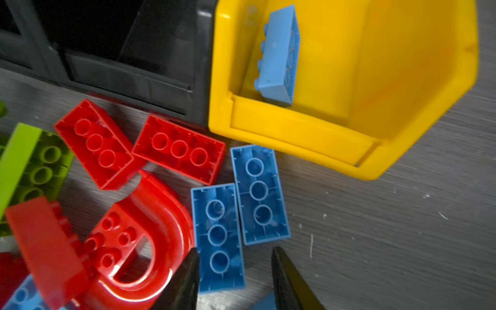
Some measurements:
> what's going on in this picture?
a gripper is reaching over colorful toy building bricks scattered on a dark grey surface, next to a yellow plastic container and something black.
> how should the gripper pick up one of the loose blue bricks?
grip it across its long sides
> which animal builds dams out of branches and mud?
a beaver
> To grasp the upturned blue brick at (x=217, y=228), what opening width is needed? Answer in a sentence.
A grasp on the upturned blue brick at (x=217, y=228) requires a jaw opening of about 3.0 cm.
